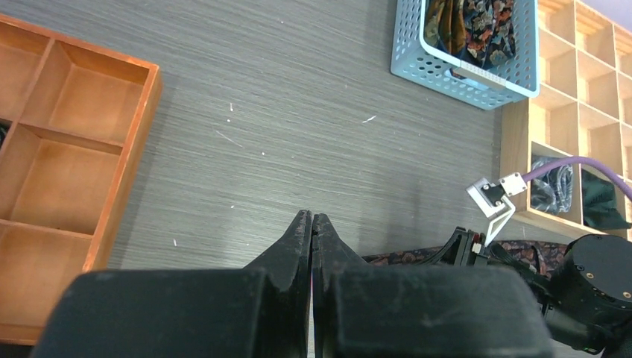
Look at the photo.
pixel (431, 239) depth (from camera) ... 44.4 centimeters
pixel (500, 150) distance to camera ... 52.3 centimeters
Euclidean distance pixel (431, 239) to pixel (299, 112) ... 24.9 centimeters
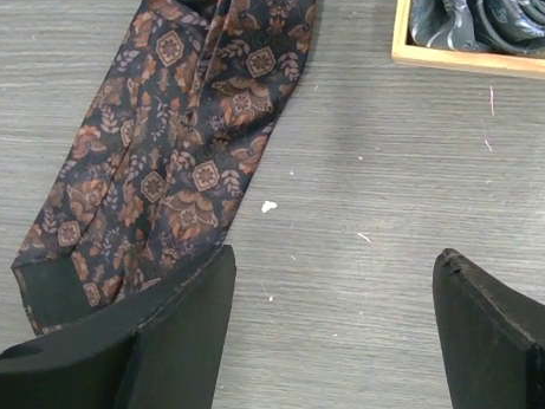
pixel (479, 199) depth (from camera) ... 29.9 centimeters
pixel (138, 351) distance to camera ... 8.5 centimeters
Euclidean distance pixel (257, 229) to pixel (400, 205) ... 9.5 centimeters
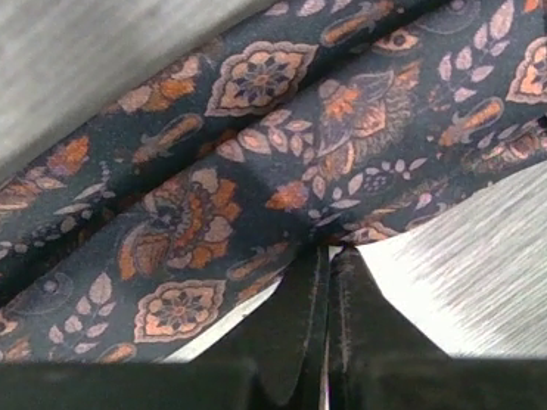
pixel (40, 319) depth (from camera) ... 12.7 centimeters
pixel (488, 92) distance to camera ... 12.2 centimeters
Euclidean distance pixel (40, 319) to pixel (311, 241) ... 5.5 centimeters
